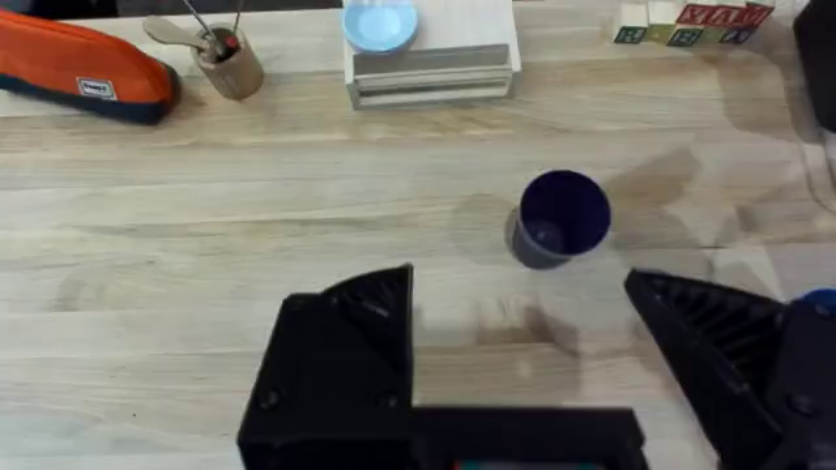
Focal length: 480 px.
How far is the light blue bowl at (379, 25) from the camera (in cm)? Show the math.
Physical size ≈ 7.7 cm
Opposite edges: (342, 27), (417, 27)
Size in the image = 417 - 342 = 75 px
Depth = focal length × physical size / size in the image = 480 × 7.7 / 75 = 49.3 cm
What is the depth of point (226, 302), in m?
0.490
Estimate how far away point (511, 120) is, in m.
0.537
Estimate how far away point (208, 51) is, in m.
0.503
